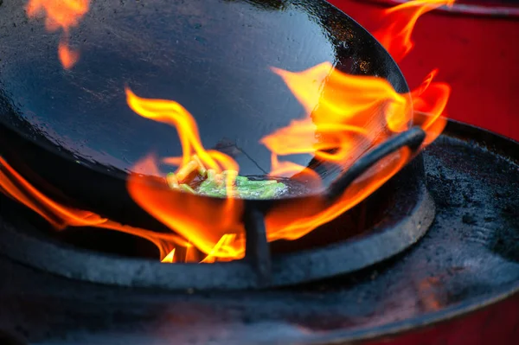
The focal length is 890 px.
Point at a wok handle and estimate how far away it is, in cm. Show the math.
Pixel: (374, 157)
Endpoints: (325, 193), (421, 129)
Size in pixels = sqrt((421 - 325)**2 + (193 - 129)**2) = 115 px
True size ~ 10.0 cm
Depth = focal length * true size / size in pixels = 890 * 10.0 / 115 = 77.4 cm
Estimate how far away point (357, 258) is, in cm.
77.4
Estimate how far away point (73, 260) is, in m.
0.747
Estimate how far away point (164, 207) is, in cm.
75.2
